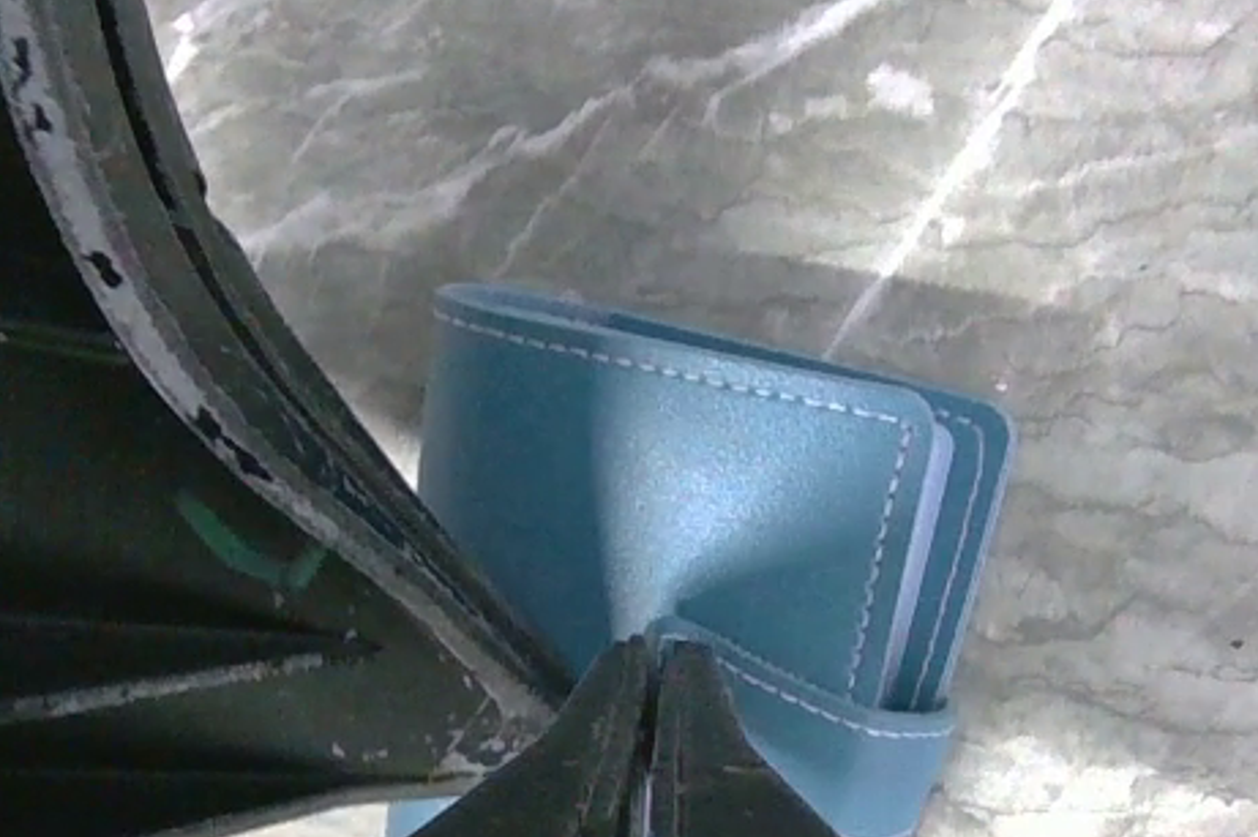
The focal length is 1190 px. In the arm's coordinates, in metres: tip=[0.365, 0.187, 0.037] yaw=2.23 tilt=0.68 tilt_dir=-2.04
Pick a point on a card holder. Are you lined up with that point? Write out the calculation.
Card holder: pixel (708, 489)
Going straight down, the gripper lands at: (730, 593)
Offset right in the image ~ 0.005 m
Offset up in the image ~ 0.021 m
Image right, in the arm's axes = (cos(yaw), sin(yaw)) = (cos(2.23), sin(2.23)) = (-0.612, 0.790)
Image up, in the arm's axes = (-sin(yaw), cos(yaw)) = (-0.790, -0.612)
Move = offset right * image right + offset up * image up = 0.005 * (-0.612, 0.790) + 0.021 * (-0.790, -0.612) = (-0.020, -0.009) m
Target = tip + move = (0.365, 0.187) + (-0.020, -0.009) = (0.345, 0.178) m
Length of the move = sqrt((-0.020)**2 + (-0.009)**2) = 0.022 m
Lined up (within 0.02 m)? 0.022 >= 0.02, so no
